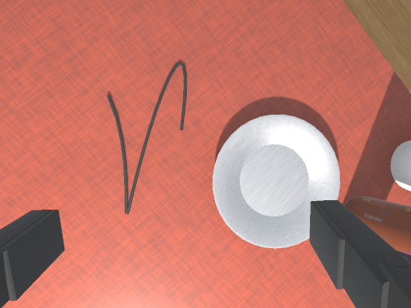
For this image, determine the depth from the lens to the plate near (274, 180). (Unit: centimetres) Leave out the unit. 35.3
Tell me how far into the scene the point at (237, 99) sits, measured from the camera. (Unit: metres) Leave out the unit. 0.351
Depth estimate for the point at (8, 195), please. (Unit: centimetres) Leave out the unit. 32.3
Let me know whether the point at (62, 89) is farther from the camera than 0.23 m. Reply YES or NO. YES.
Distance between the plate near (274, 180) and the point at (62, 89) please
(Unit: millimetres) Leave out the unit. 249
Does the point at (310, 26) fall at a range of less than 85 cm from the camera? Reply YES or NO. YES.
